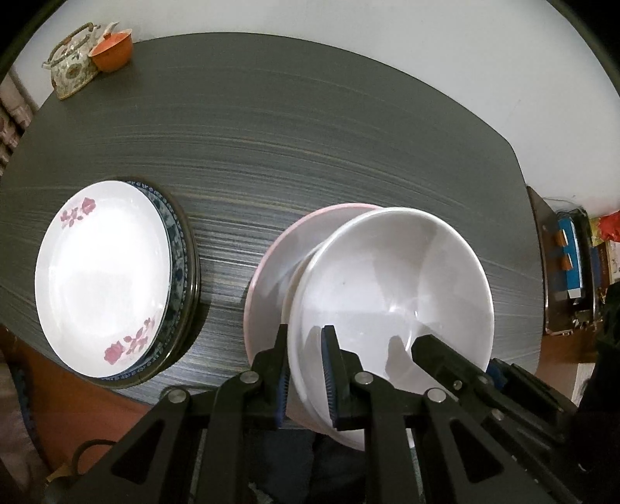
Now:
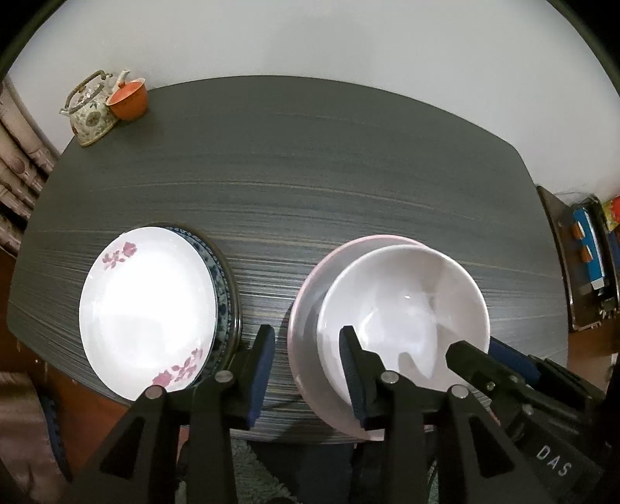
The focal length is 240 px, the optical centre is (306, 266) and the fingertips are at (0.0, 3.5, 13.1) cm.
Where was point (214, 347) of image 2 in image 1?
[167, 316]
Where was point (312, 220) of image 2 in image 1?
[288, 183]
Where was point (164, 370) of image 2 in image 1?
[117, 341]
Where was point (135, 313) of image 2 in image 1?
[89, 276]
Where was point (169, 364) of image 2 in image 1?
[121, 335]
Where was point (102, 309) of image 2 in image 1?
[58, 273]
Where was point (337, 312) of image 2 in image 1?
[316, 288]
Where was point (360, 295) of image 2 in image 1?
[344, 267]
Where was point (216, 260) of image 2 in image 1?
[176, 219]
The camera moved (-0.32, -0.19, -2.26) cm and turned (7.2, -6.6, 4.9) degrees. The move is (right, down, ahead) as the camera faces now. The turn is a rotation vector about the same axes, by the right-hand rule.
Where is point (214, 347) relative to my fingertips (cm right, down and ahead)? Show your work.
In image 1: (167, 316)
Lens distortion: too large to triangulate
Estimated depth ≈ 16.9 cm
Right of the camera ≈ -7.1 cm
Down from the camera ≈ 6.2 cm
From the fingertips = (right, down, depth) - fingertips = (-7.1, 6.2, 16.9) - (0.0, 3.5, 13.1) = (-7.1, 2.7, 3.8) cm
If I closed now, would that point be between the fingertips? no
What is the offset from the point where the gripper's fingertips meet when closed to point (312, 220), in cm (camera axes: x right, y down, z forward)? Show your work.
In image 1: (288, 183)
Lens distortion: small
Corrected for the turn = (288, 183) rotated by (-7.2, 6.6, -4.9) degrees = (310, 216)
Shift in y = 216 - 220 = -4 px, too small to triangulate
Estimated depth ≈ 24.6 cm
Right of the camera = (x - centre x) * depth / focal length = (312 - 306) * 24.6 / 240 = 0.6 cm
Down from the camera = (y - centre y) * depth / focal length = (220 - 266) * 24.6 / 240 = -4.7 cm
From the fingertips = (right, down, depth) - fingertips = (0.6, -4.7, 24.6) - (0.0, 3.5, 13.1) = (0.6, -8.2, 11.5) cm
If I closed now, would that point be between the fingertips? no
